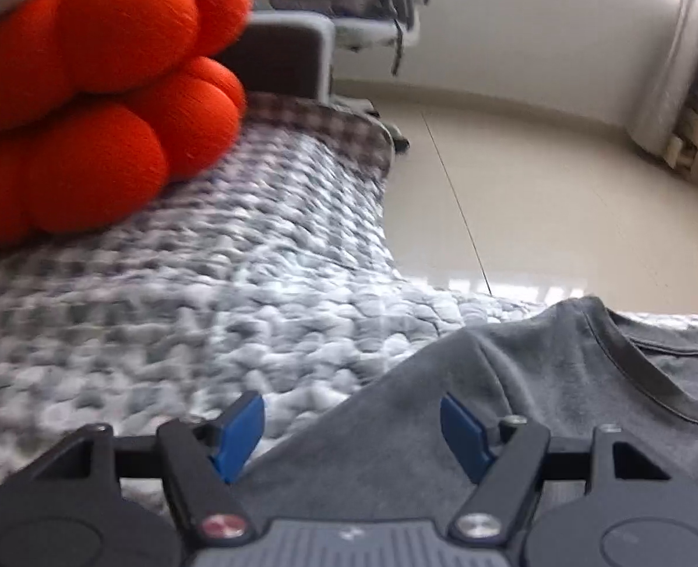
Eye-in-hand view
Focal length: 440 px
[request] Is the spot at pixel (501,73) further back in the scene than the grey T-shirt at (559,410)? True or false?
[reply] true
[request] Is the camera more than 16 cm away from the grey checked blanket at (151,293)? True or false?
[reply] true
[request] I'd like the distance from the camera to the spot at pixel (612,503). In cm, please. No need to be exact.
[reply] about 6 cm
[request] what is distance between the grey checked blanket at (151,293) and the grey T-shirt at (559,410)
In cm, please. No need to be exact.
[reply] about 25 cm
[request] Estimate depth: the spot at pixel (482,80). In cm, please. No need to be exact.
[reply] about 196 cm
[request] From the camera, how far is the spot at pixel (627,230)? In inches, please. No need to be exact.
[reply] about 50 in
